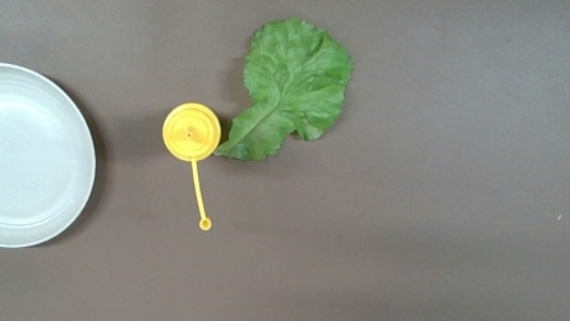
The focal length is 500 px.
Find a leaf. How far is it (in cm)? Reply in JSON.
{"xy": [297, 68], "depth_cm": 51.8}
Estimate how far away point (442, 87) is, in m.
0.529
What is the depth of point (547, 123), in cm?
53.5
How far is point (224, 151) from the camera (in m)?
0.540
